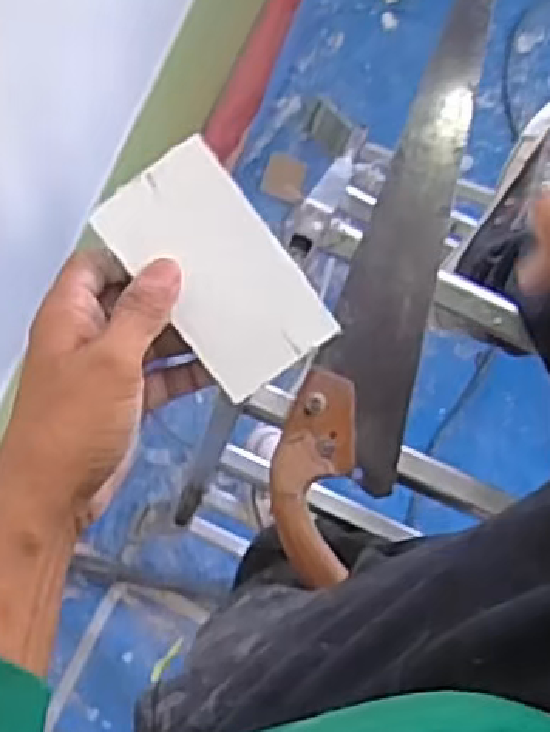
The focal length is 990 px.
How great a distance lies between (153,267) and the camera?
19.77 inches

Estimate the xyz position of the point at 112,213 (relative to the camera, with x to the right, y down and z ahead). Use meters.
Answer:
(-0.081, -0.076, 0.504)

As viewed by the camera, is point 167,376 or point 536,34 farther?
point 536,34

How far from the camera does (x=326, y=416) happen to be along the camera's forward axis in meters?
0.816

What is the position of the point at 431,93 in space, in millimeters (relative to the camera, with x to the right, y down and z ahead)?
(130, -225, 837)

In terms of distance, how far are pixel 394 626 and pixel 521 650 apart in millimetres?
87

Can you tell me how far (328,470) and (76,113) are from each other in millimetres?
537

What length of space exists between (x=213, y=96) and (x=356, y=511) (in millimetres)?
948

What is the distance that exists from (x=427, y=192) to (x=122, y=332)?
1.404 ft

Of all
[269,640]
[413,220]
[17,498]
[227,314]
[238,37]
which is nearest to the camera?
[17,498]

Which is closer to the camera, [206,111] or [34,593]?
[34,593]

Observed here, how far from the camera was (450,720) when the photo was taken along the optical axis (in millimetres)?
417

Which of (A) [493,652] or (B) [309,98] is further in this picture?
(B) [309,98]

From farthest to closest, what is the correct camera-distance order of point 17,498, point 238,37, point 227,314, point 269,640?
1. point 238,37
2. point 269,640
3. point 227,314
4. point 17,498

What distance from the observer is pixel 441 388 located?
1833mm

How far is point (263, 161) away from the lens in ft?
5.919

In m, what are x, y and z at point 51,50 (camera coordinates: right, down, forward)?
(-0.225, -0.318, 1.032)

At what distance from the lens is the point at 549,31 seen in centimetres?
181.0

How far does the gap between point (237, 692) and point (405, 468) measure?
0.918ft

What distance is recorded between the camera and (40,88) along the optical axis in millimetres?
1040

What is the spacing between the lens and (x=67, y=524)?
1.506 ft

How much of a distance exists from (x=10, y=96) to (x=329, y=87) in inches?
36.26

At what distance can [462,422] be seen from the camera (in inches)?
72.42
